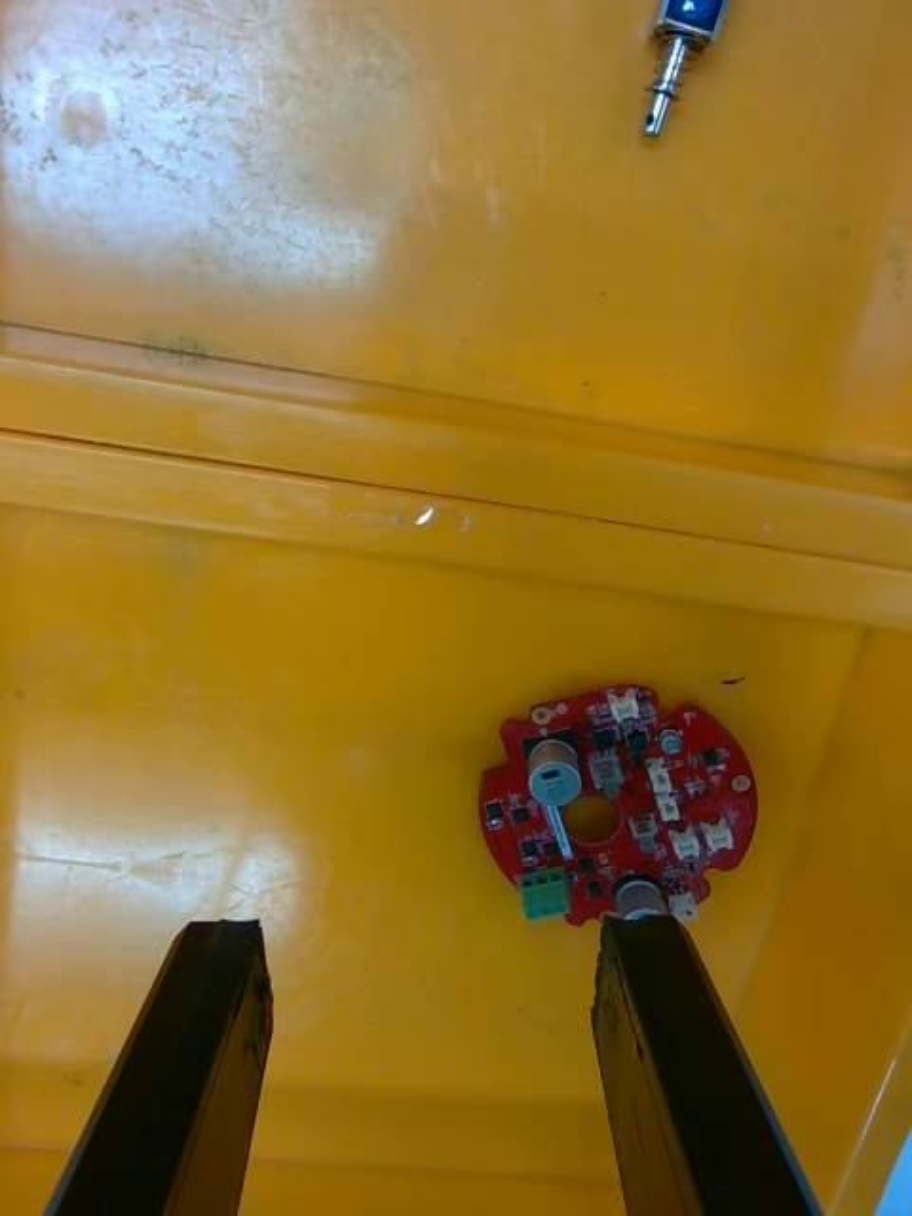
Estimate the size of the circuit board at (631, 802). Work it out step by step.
True span: about 9.1 cm
Edge pixels: (480, 810), (756, 796)
Span in pixels = sqrt((756 - 480)^2 + (810 - 796)^2) = 276 px
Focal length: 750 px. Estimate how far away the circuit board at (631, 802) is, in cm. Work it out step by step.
Depth = focal length * true span / span in pixels = 750 * 9.1 / 276 = 24.7 cm
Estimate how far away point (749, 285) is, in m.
0.215
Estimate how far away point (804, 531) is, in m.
0.168
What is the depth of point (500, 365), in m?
0.218
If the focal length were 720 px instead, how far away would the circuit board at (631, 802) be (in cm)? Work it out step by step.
Depth = focal length * true span / span in pixels = 720 * 9.1 / 276 = 23.7 cm
